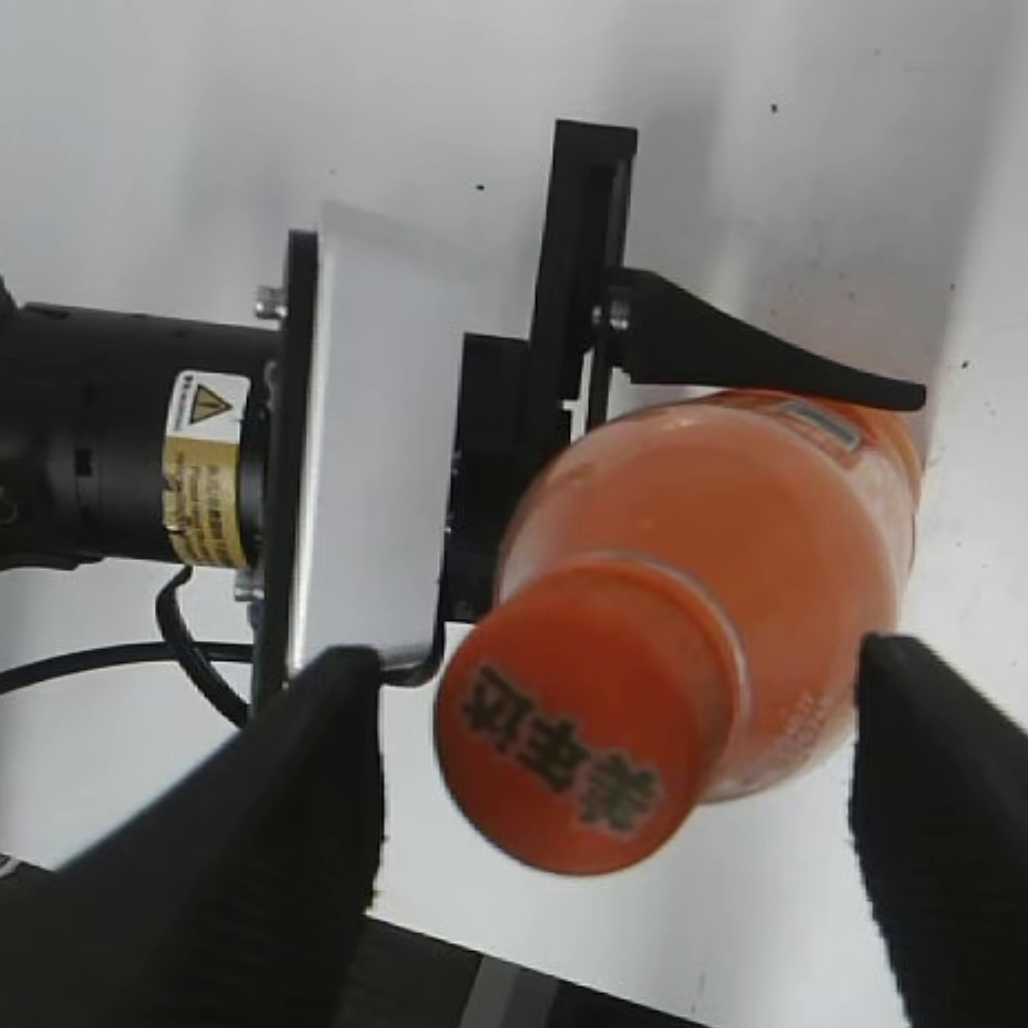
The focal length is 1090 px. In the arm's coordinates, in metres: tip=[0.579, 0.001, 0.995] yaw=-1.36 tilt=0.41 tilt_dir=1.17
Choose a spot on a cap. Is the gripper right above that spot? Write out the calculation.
Cap: pixel (578, 749)
Going straight down, the gripper lands at: (620, 723)
Offset right in the picture ~ 0.001 m
Offset up in the picture ~ 0.003 m
Picture right, in the arm's axes = (cos(yaw), sin(yaw)) = (cos(-1.36), sin(-1.36)) = (0.209, -0.978)
Picture up, in the arm's axes = (-sin(yaw), cos(yaw)) = (0.978, 0.209)
Move = offset right * picture right + offset up * picture up = 0.001 * (0.209, -0.978) + 0.003 * (0.978, 0.209) = (0.003, 0.000) m
Target = tip + move = (0.579, 0.001) + (0.003, 0.000) = (0.582, 0.001) m
Distance to move = sqrt(0.003**2 + 0.000**2) = 0.003 m
Lined up (within 0.02 m)? 0.003 < 0.02, so yes
